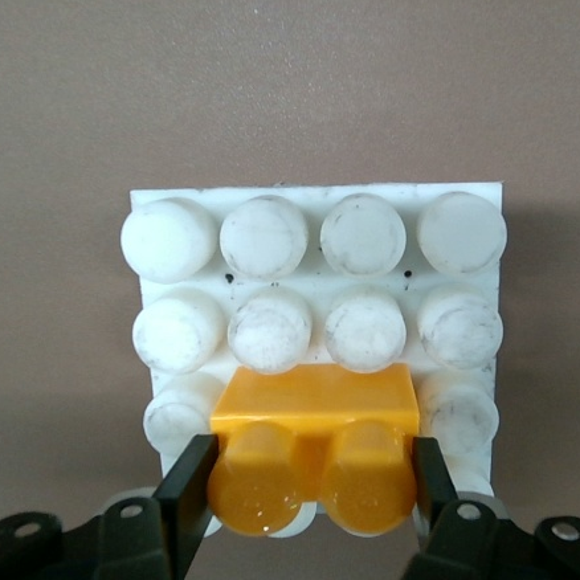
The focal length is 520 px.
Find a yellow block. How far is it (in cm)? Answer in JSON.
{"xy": [321, 433], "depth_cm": 15.0}
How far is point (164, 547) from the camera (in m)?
0.098
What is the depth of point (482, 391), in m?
0.178
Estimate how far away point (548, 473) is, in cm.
21.2
